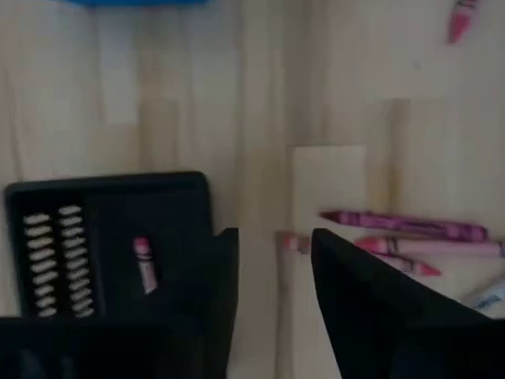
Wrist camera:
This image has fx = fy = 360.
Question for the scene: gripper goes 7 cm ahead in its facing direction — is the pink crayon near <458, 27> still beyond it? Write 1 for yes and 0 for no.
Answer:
1
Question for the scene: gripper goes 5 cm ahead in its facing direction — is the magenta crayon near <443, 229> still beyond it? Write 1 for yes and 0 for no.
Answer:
1
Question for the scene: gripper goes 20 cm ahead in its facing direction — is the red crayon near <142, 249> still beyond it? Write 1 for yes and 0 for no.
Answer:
0
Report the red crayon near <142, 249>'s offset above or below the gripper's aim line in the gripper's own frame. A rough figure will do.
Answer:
6 cm down.
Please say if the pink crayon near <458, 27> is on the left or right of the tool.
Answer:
Right.
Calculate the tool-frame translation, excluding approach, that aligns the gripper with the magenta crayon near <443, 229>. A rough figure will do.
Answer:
10 cm to the right; 4 cm down.
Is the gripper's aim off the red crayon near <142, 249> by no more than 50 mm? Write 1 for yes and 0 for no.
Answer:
0
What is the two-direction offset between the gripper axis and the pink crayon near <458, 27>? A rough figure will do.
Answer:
10 cm to the right; 7 cm up.
